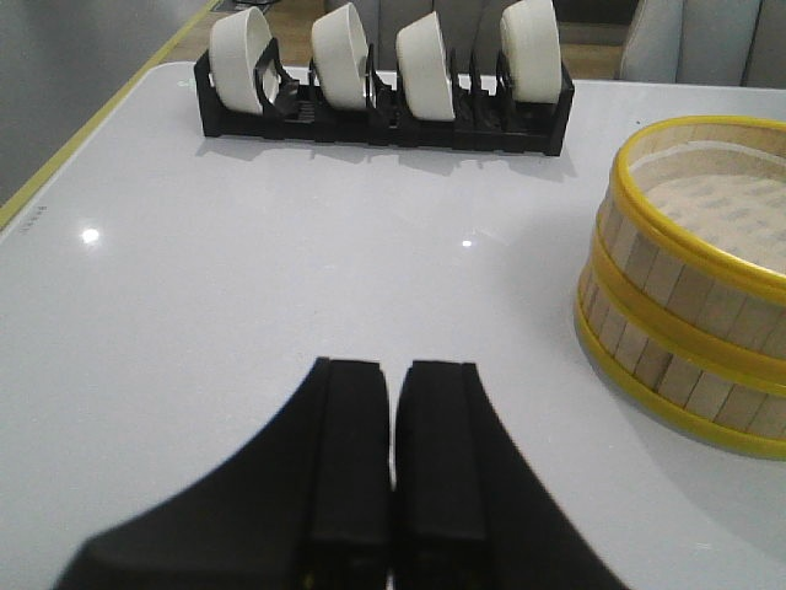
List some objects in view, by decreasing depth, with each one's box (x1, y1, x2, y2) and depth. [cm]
- gray chair: [619, 0, 786, 87]; 96.6 cm
- black dish rack: [194, 38, 575, 156]; 68.5 cm
- white cup: [312, 2, 368, 111]; 63.2 cm
- white cup: [209, 7, 279, 114]; 62.7 cm
- white cup: [395, 12, 454, 122]; 62.1 cm
- white cup: [500, 0, 561, 103]; 61.7 cm
- round wooden basket: [576, 117, 786, 460]; 34.9 cm

